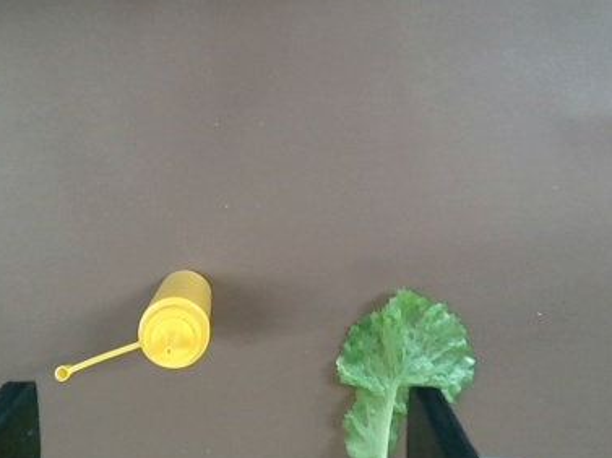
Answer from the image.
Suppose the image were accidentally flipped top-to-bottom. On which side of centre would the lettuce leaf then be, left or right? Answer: Right
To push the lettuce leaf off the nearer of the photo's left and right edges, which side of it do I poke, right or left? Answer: Left
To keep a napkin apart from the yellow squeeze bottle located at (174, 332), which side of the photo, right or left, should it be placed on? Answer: Right
